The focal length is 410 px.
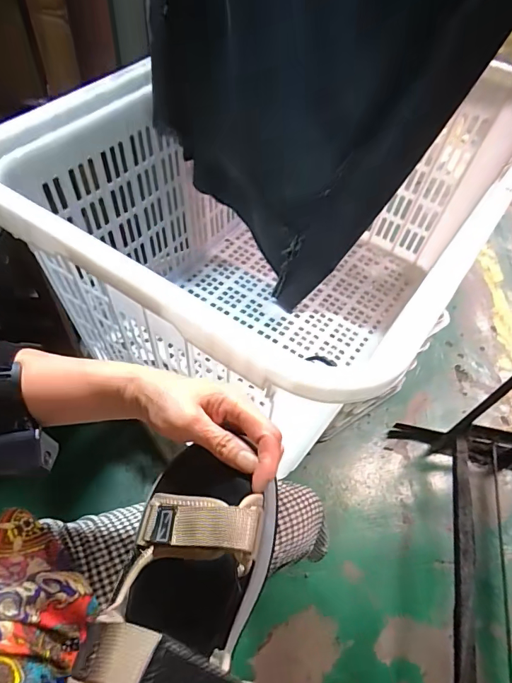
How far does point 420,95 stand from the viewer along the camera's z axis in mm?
604

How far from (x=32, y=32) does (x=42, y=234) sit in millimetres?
502

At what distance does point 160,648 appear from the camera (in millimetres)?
166

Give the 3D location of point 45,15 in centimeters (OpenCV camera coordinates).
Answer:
(-32.2, -47.9, 69.6)

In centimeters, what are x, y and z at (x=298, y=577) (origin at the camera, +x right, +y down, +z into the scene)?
(9.3, 53.6, 85.7)

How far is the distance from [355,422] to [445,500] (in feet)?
0.960

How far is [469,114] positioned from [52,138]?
29.07 inches

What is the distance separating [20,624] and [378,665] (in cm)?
77.3

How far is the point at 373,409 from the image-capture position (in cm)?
113.4

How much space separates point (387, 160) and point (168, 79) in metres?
0.350

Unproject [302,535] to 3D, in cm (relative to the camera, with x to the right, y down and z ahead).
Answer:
(5.7, 24.6, 48.5)

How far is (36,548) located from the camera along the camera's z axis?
1.215 ft

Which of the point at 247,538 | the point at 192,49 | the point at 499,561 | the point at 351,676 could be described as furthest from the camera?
the point at 499,561

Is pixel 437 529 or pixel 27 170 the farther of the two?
pixel 437 529

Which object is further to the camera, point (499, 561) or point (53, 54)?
point (499, 561)

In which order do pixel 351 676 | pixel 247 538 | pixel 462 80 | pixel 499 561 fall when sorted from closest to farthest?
1. pixel 247 538
2. pixel 462 80
3. pixel 351 676
4. pixel 499 561

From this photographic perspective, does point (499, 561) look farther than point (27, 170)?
Yes

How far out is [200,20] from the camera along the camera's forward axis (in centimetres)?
63.2

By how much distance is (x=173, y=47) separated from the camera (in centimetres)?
65.4

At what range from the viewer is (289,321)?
925mm

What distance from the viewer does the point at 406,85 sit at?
0.605 metres

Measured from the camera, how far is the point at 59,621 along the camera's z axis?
12.55 inches

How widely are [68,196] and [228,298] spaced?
0.402 metres
